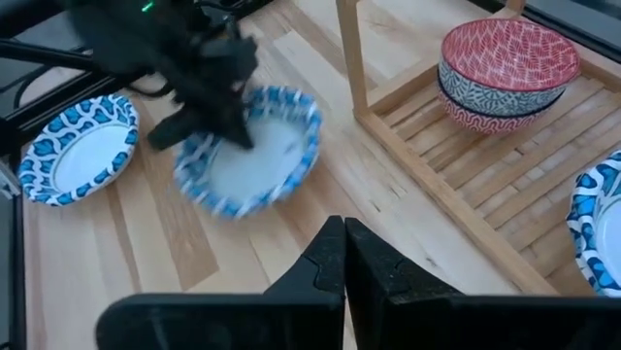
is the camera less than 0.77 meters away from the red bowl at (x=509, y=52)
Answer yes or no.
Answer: Yes.
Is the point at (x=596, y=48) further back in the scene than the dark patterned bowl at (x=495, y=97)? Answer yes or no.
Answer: Yes.
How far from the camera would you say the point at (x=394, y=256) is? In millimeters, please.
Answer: About 74 millimeters.
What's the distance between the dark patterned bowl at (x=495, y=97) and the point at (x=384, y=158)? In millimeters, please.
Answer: About 131 millimeters.
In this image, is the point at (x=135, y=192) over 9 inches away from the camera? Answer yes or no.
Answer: Yes.
